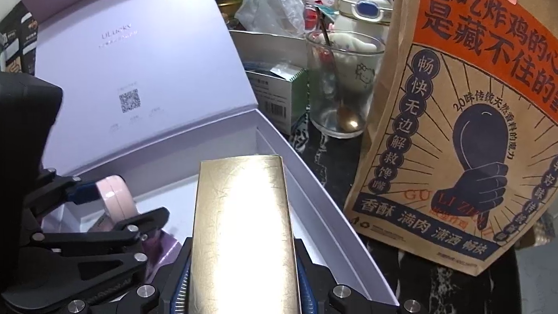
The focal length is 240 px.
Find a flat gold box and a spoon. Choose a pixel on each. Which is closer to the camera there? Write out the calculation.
Flat gold box: at (243, 258), depth ~ 9.5 cm
Spoon: at (348, 119), depth ~ 25.7 cm
Depths: 9.5 < 25.7
Closer: flat gold box
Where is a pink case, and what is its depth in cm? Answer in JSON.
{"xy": [119, 200], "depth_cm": 15.3}
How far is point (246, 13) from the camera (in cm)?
26.6
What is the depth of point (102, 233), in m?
0.124
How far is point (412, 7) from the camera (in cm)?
6.4
